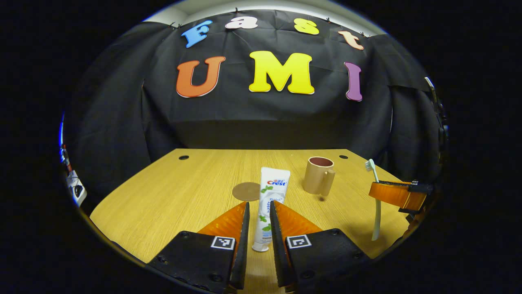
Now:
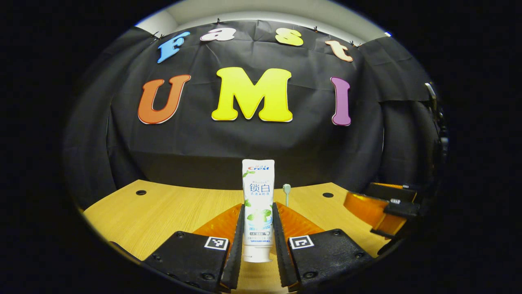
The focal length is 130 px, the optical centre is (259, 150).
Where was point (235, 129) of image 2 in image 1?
[269, 98]
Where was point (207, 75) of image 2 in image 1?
[241, 57]
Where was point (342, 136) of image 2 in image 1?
[355, 109]
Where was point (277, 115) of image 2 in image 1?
[302, 89]
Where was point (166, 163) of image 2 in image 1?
[208, 128]
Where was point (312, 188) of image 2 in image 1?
[331, 151]
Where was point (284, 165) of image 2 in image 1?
[308, 128]
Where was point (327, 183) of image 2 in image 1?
[343, 149]
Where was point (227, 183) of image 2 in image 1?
[261, 143]
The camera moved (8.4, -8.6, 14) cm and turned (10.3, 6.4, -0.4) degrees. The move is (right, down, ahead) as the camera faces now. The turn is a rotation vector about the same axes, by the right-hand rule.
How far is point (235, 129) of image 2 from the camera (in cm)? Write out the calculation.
Same point in image 1: (269, 98)
Lens distortion: too large to triangulate
Depth ≈ 53.7 cm
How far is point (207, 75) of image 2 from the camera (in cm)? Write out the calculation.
Same point in image 1: (241, 57)
Lens distortion: too large to triangulate
Depth ≈ 48.2 cm
